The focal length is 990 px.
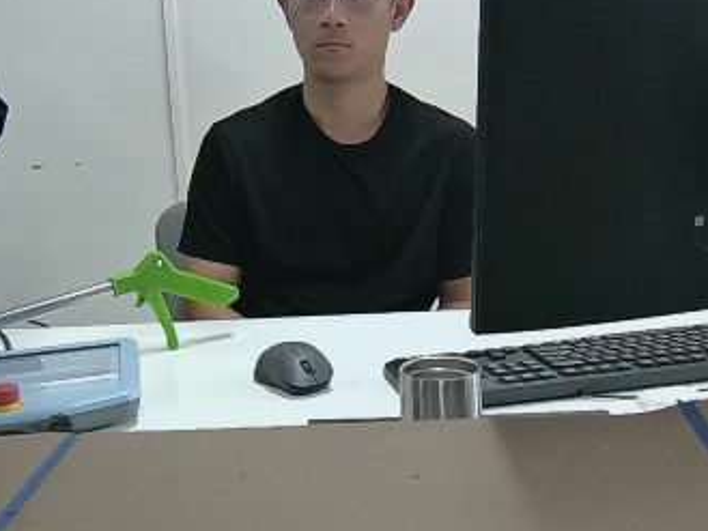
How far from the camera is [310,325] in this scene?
4.250ft

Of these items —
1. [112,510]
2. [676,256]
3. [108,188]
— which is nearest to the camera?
[112,510]

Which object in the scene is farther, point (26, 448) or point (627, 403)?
point (627, 403)

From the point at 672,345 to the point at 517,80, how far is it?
20.31 inches

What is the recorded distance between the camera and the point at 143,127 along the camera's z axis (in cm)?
255.5

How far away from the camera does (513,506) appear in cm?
51.6

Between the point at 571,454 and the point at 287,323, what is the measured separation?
765 millimetres

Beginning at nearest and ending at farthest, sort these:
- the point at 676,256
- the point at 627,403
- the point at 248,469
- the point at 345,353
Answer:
the point at 248,469 → the point at 676,256 → the point at 627,403 → the point at 345,353

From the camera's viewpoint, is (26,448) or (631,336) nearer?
(26,448)

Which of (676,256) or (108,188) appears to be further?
(108,188)

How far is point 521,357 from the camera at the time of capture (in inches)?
41.56

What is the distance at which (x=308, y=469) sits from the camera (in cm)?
57.5

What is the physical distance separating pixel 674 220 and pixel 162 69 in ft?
6.506

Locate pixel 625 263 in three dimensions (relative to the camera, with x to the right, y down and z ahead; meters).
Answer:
(0.199, -0.001, 0.736)

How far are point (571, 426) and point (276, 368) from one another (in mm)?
480

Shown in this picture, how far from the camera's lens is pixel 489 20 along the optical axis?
65.9cm

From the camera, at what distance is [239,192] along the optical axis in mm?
1523

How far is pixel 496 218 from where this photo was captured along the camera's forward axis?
0.695 m

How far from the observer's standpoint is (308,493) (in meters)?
0.541

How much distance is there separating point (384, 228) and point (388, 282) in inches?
3.25

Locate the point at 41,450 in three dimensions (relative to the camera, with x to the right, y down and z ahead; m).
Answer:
(-0.198, 0.117, 0.622)

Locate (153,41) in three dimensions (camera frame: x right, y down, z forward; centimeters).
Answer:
(-50.1, -55.9, 252.0)

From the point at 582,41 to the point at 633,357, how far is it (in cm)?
45.2
